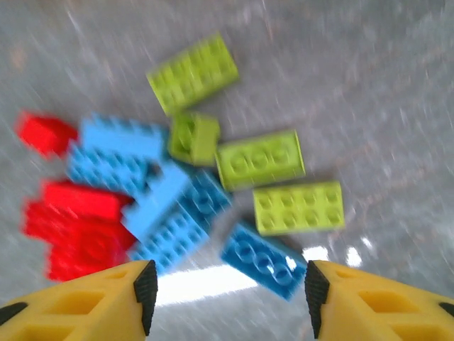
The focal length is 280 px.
<question>Quick one: is the green brick seen at (267, 159) right or left of the gripper in the frame?
(A) right
(B) left</question>
<answer>(A) right</answer>
<question>which way must the yellow-green brick seen at (296, 207) travel sideways to end up centred in the photo?
(A) right
(B) left</question>
<answer>(B) left</answer>
<question>Robot gripper question: is the blue lego seen at (277, 266) more than 59mm from the fingertips in a straight line?
(A) No
(B) Yes</question>
<answer>(B) Yes</answer>
<question>Which way does the blue lego seen at (277, 266) have to go in the picture to reach the green brick seen at (267, 159)? Up or down?
(A) up
(B) down</question>
<answer>(A) up</answer>
<question>Does the yellow-green brick seen at (296, 207) need to move down or up in the image so that it reaches the blue lego seen at (277, 266)?
(A) down
(B) up</question>
<answer>(A) down</answer>
